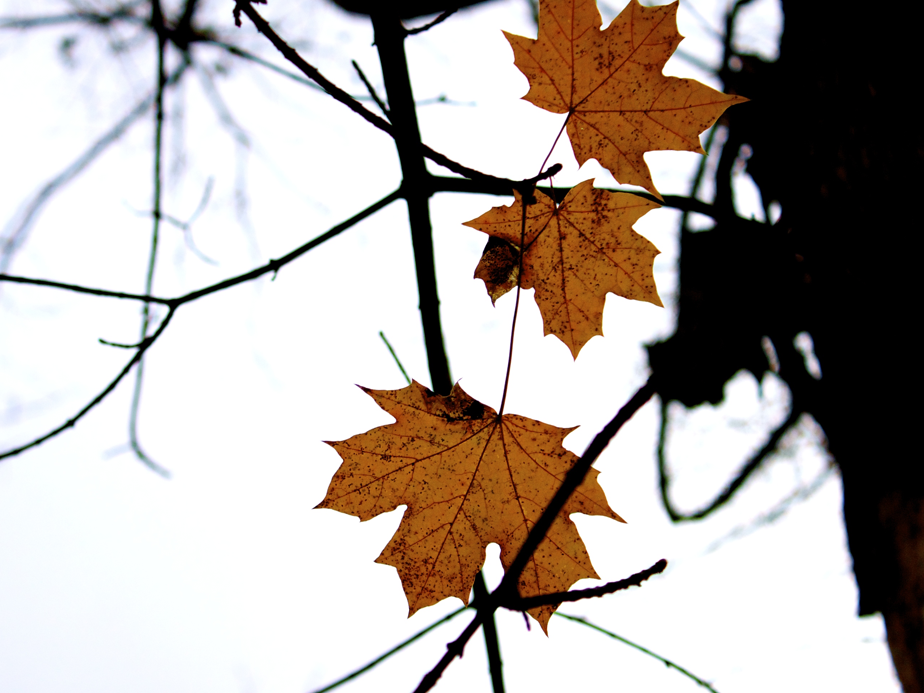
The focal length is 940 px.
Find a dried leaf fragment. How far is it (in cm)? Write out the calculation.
Position in the image: (464, 494)
Endpoints: (329, 441), (596, 573)
Size in pixels = sqrt((596 - 329)^2 + (573 - 441)^2) = 298 px
Physical size: about 11.7 cm
Depth = focal length * physical size / size in pixels = 940 * 11.7 / 298 = 36.9 cm
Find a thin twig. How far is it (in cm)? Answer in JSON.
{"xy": [99, 291], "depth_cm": 41.3}
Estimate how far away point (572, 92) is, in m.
0.350
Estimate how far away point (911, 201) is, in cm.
56.4
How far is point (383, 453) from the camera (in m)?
0.366
